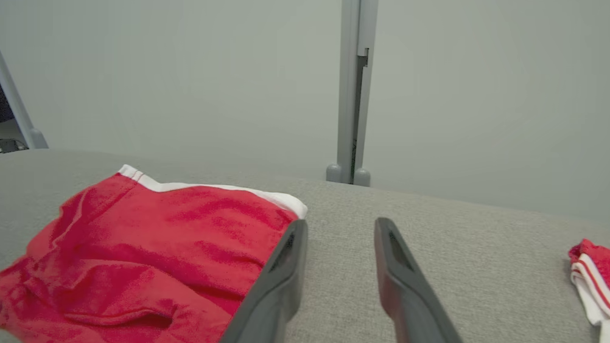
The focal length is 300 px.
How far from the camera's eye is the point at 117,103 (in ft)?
2.780

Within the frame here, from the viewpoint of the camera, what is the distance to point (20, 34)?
83.4cm

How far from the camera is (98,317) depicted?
163 millimetres

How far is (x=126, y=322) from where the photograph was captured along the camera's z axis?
0.164 meters

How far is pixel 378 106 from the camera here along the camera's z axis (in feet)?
2.081

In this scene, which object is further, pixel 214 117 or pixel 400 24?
pixel 214 117

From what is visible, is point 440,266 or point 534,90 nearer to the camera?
point 440,266

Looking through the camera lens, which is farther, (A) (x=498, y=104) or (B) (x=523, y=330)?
(A) (x=498, y=104)

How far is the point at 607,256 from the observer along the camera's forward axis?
22.4 centimetres

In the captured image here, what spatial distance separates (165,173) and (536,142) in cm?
66.5

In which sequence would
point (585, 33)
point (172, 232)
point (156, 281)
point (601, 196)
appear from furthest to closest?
point (601, 196), point (585, 33), point (172, 232), point (156, 281)

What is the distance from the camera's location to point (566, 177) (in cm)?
57.3

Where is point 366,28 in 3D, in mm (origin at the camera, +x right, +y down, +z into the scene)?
(119, -274, 577)

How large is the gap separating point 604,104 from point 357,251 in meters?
0.583

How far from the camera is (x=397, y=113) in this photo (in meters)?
0.629

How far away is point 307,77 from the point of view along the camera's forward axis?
65.6 centimetres

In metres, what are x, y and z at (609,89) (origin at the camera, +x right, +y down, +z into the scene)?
(0.544, -0.148, 0.483)

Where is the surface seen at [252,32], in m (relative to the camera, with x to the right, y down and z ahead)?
(-0.107, -0.290, 0.649)

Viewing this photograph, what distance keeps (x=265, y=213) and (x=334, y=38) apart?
48.8 centimetres

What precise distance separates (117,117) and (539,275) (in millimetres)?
975

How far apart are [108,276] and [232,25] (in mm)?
602

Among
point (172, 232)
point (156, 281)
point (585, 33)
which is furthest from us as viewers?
point (585, 33)

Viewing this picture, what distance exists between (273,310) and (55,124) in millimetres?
1163
